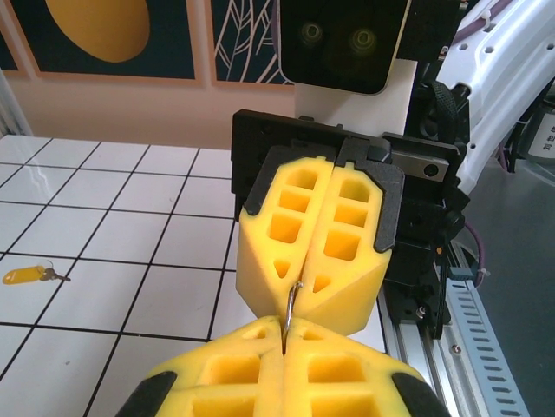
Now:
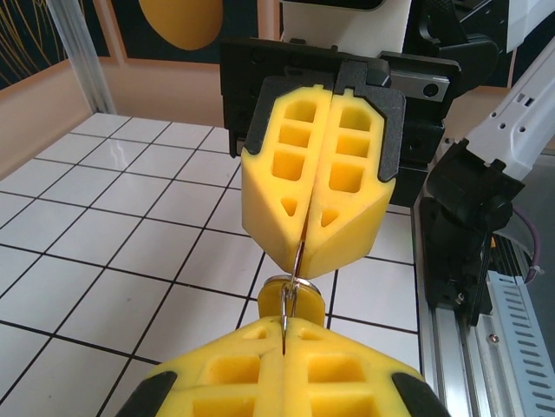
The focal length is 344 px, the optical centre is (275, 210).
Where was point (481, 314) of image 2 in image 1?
[443, 327]
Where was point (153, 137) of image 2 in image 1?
[81, 161]
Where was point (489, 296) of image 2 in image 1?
[447, 306]
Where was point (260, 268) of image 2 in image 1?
[217, 304]
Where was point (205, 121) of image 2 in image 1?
[140, 138]
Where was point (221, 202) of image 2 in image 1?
[166, 232]
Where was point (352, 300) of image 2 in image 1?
hidden
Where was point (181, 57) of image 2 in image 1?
[106, 70]
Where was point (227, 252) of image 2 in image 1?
[179, 289]
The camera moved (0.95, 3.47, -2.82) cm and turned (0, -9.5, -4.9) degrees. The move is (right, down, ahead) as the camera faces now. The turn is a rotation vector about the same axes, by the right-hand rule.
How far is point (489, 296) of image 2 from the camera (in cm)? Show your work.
Same point in image 1: (447, 306)
Lens distortion: small
With the camera's turn undone = (447, 306) rotated by (0, 9.5, 4.9) degrees = (515, 334)
Parallax in y = 334 - 296 = 38 px
Pixels from centre = 334 - 210 = 124 px
Depth = (focal length * move down - pixels from centre * move ahead) / parallax = (344 * 3.47 - 124 * (-2.82)) / 38 = (1193.68 - (-349.68)) / 38 = 1543.36 / 38 = 40.6 cm
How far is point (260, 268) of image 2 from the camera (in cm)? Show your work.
Same point in image 1: (217, 304)
Lens distortion: small
With the camera's turn undone = (217, 304) rotated by (0, 9.5, 4.9) degrees = (267, 300)
Parallax in y = 300 - 268 = 32 px
Pixels from centre = 300 - 210 = 90 px
Depth = (focal length * move down - pixels from centre * move ahead) / parallax = (344 * 3.47 - 90 * (-2.82)) / 32 = (1193.68 - (-253.8)) / 32 = 1447.48 / 32 = 45.2 cm
